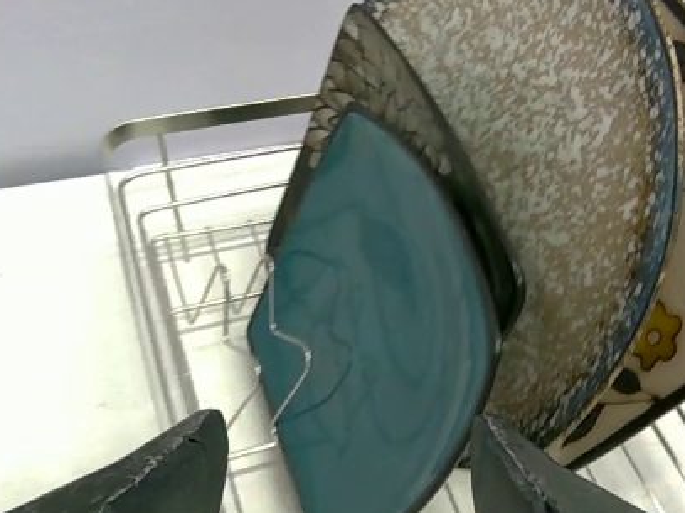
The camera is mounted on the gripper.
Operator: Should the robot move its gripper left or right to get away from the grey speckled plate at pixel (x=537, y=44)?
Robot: Left
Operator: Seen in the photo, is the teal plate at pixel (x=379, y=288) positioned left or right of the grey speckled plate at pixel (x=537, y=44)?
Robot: Left
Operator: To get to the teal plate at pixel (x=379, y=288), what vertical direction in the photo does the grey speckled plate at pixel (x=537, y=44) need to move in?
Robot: Down
